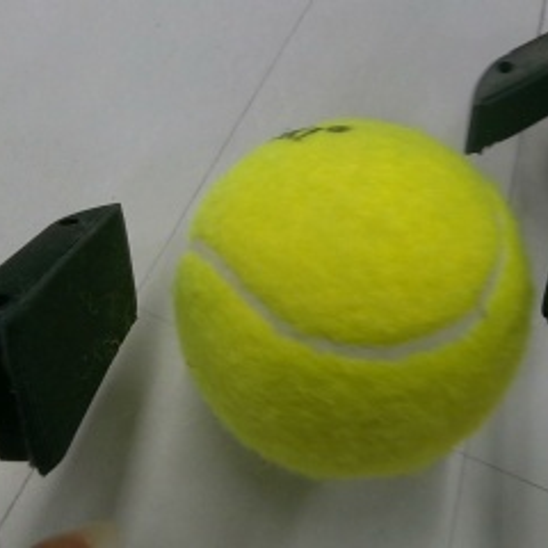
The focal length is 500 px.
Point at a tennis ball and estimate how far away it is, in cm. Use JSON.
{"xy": [352, 281], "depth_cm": 6.8}
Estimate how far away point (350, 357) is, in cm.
6.8
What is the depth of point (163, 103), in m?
0.148
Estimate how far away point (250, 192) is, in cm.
7.6
